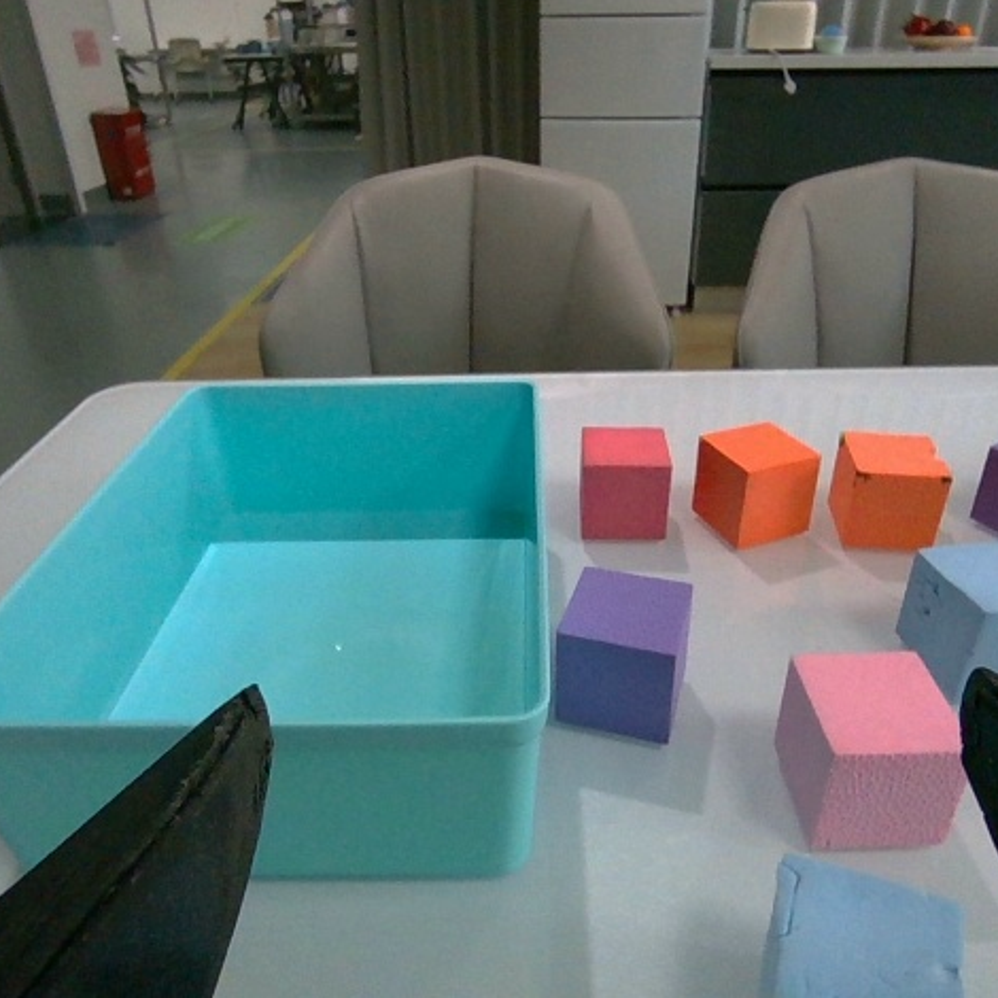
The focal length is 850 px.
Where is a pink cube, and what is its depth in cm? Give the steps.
Position in the image: (871, 746)
Opposite edges: (865, 652), (874, 847)
Span in the image = sqrt((874 - 865)**2 + (847 - 652)**2) = 195 px
Real span ~ 8.3 cm
Distance from the camera = focal length * real span / span in the image = 850 * 8.3 / 195 = 36.2 cm
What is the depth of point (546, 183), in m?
1.023
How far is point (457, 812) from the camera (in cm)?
33.1
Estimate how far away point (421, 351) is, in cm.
108.3
